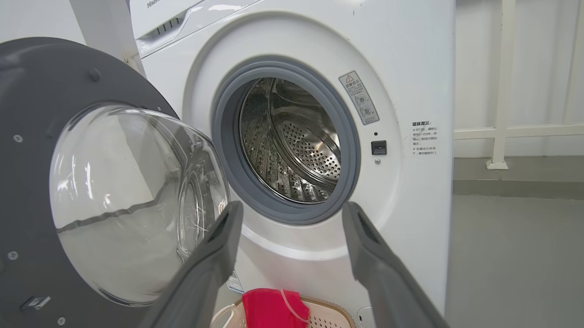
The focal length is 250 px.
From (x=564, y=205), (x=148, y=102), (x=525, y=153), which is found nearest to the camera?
(x=148, y=102)

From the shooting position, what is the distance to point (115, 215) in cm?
28.5

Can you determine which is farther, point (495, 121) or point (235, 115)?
point (495, 121)

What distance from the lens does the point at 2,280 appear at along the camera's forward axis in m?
0.17

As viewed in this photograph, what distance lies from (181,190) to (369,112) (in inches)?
12.21

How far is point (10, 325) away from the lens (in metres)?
0.16

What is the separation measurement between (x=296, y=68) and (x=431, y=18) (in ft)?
0.62

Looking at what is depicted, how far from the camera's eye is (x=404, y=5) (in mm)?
306

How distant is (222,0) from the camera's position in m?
0.42

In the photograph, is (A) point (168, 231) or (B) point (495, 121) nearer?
(A) point (168, 231)

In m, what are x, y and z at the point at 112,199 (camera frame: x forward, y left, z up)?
(0.285, 0.212, -0.041)

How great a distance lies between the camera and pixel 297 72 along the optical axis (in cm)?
41.4

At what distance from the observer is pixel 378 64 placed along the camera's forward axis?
0.34 meters

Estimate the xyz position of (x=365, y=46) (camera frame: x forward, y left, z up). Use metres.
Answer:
(0.338, -0.092, 0.149)

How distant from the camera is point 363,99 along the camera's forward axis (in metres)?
0.38

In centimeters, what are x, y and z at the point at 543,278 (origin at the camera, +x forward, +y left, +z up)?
(60.6, -64.2, -28.9)

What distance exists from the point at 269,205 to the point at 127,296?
13.37 inches

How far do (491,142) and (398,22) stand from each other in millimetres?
1094

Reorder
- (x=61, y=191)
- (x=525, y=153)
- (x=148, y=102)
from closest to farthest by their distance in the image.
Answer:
(x=61, y=191) → (x=148, y=102) → (x=525, y=153)

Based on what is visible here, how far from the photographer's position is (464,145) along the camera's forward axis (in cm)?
120.2

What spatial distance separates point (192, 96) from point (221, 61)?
0.383 feet

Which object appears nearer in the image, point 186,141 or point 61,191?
point 61,191

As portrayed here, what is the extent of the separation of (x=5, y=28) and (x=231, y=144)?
1652 mm
